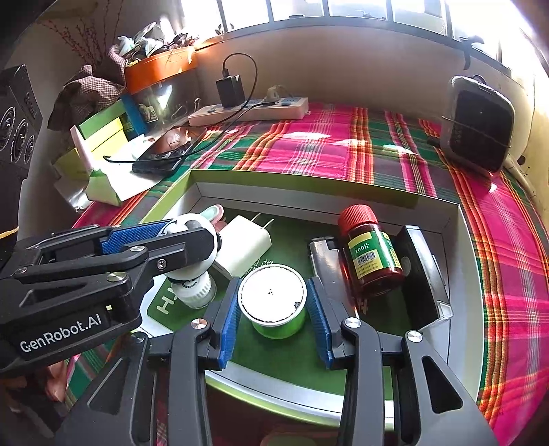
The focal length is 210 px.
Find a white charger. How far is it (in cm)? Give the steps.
Location: (244, 240)
Opposite edges: (225, 226), (259, 258)
Span in pixels = √((259 - 225)² + (258 - 226)²) = 47 px
True span ≈ 3.3 cm
Distance = focal length · true span / span in pixels = 210 · 3.3 / 47 = 14.7 cm
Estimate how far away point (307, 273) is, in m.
0.138
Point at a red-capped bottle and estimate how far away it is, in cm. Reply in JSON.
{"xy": [370, 256], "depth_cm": 10.5}
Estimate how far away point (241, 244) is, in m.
0.137
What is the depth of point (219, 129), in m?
0.357
